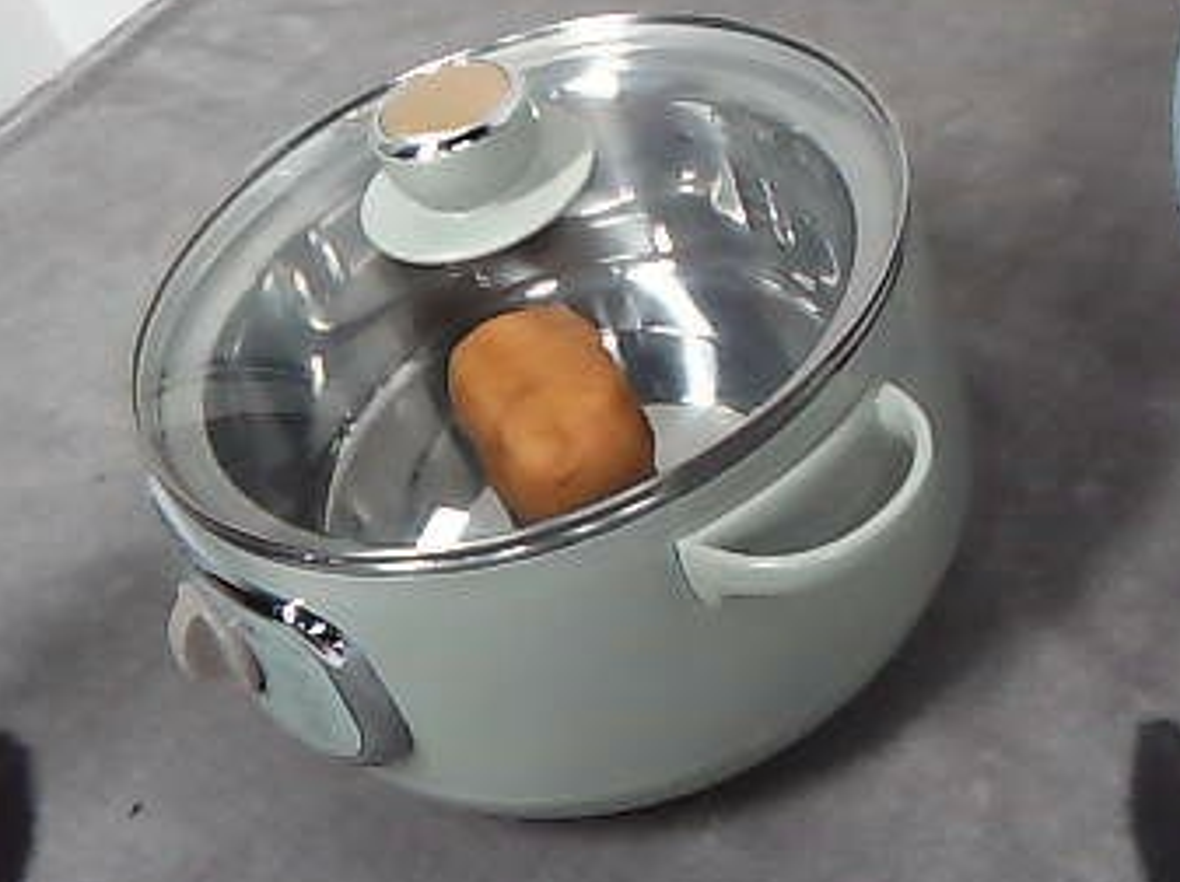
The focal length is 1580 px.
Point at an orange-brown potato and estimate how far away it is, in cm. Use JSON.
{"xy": [547, 411], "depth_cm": 47.9}
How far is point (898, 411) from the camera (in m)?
0.410
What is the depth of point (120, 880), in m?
0.521
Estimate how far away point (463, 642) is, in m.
0.406
